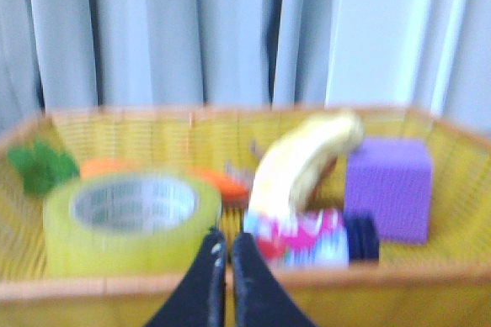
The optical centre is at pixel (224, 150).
> With axes x right, y down, z forward, give the vector in metres that goes from the camera to the yellow tape roll.
(-0.069, 0.055, 0.315)
